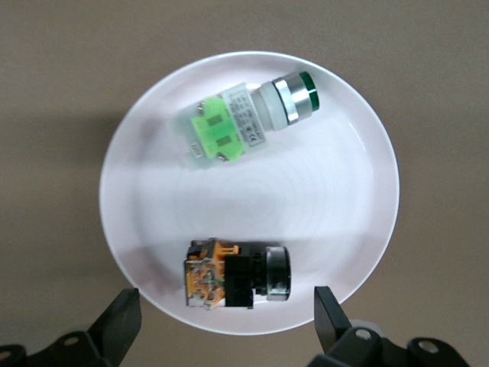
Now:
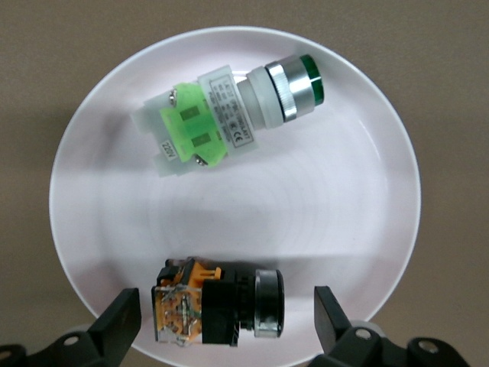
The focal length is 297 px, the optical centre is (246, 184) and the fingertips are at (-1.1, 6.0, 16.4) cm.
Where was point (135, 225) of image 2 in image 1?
[167, 212]
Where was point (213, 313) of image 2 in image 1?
[233, 280]
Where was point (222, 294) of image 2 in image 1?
[240, 266]
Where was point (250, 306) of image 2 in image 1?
[263, 275]
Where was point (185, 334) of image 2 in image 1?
[210, 299]
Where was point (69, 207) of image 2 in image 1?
[114, 197]
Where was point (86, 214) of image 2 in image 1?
[128, 203]
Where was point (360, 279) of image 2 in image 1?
[352, 253]
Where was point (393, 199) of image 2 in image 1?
[377, 186]
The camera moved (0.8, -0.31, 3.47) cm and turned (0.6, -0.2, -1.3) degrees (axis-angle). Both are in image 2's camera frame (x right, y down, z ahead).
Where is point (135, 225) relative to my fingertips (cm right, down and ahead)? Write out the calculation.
Match in image 1: (167, 212)
Lens distortion: small
With the camera's turn undone = (167, 212) rotated by (-0.6, 0.2, 1.3) degrees = (167, 213)
Parallax in x = 167 - 135 = 32 px
Pixels from centre = 167 - 246 = -79 px
Depth = (focal length * move right - pixels from centre * move ahead) / parallax = (297 * 0.8 - (-79) * 3.47) / 32 = (237.6 - (-274.13)) / 32 = 511.73 / 32 = 16.0 cm
Right of the camera = (x - centre x) * depth / focal length = (135 - 246) * 16.0 / 297 = -6.0 cm
Down from the camera = (y - centre y) * depth / focal length = (225 - 184) * 16.0 / 297 = 2.2 cm
Offset = (right, down, depth) - fingertips = (-6.0, 2.2, 16.0) - (-1.1, 6.0, 16.4) = (-4.9, -3.8, -0.4) cm
Is that point where the fingertips would close? no
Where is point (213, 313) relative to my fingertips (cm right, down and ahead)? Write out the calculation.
Match in image 1: (233, 280)
Lens distortion: small
With the camera's turn undone = (233, 280) rotated by (-0.6, 0.2, 1.3) degrees = (232, 283)
Parallax in y = 283 - 313 = -30 px
Pixels from centre = 283 - 184 = 99 px
Depth = (focal length * move down - pixels from centre * move ahead) / parallax = (297 * (-0.31) - 99 * 3.47) / (-30) = (-92.07 - 343.53) / (-30) = -435.6 / (-30) = 14.5 cm
Right of the camera = (x - centre x) * depth / focal length = (213 - 246) * 14.5 / 297 = -1.6 cm
Down from the camera = (y - centre y) * depth / focal length = (313 - 184) * 14.5 / 297 = 6.3 cm
Offset = (right, down, depth) - fingertips = (-1.6, 6.3, 14.5) - (-1.1, 6.0, 16.4) = (-0.5, 0.3, -1.9) cm
Is that point where the fingertips would close? yes
